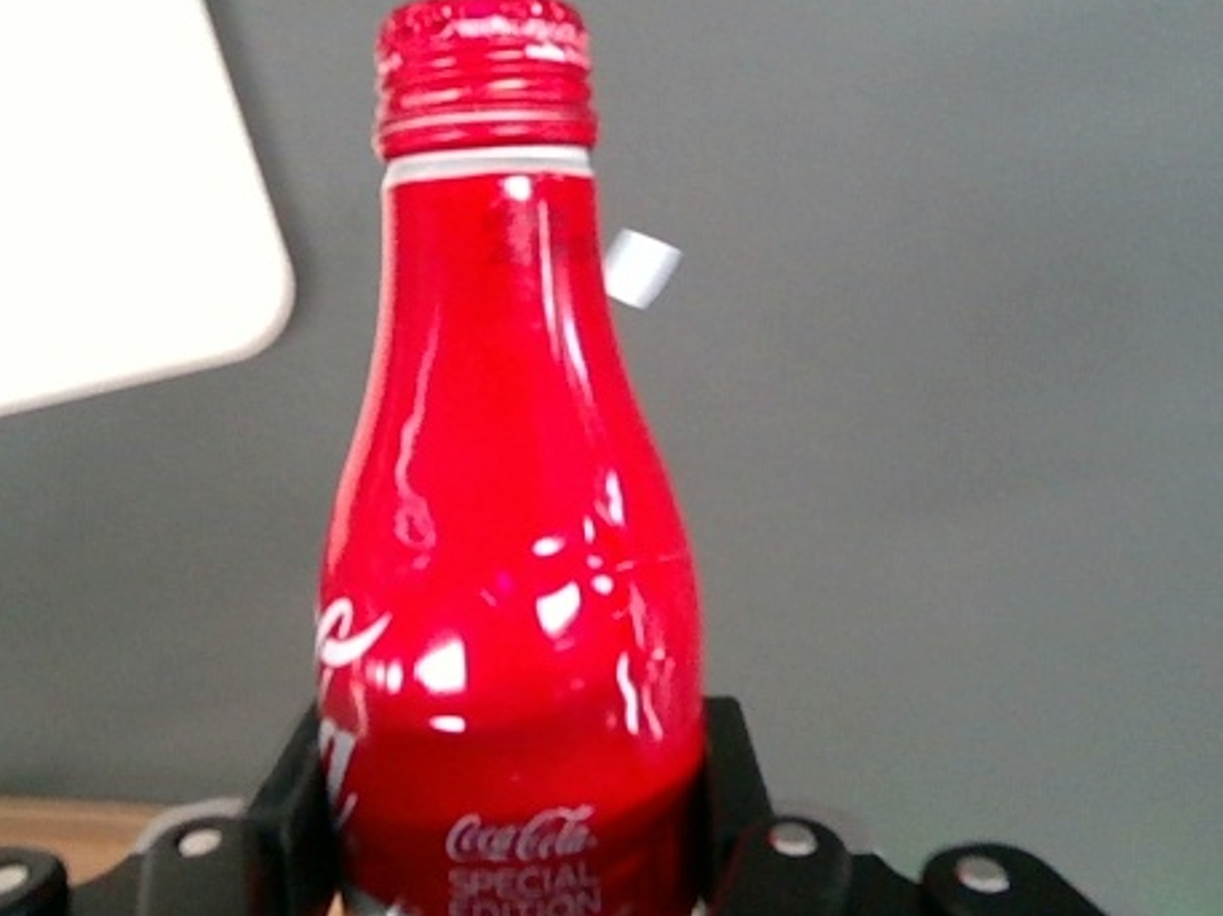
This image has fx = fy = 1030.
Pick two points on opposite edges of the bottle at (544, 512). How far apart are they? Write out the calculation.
Real span ~ 4.2 cm
Edge pixels: (331, 518), (675, 509)
Span in pixels = sqrt((675 - 331)**2 + (518 - 509)**2) = 344 px
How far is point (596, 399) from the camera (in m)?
0.121
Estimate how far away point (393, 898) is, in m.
0.116
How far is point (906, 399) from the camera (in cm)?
46.5
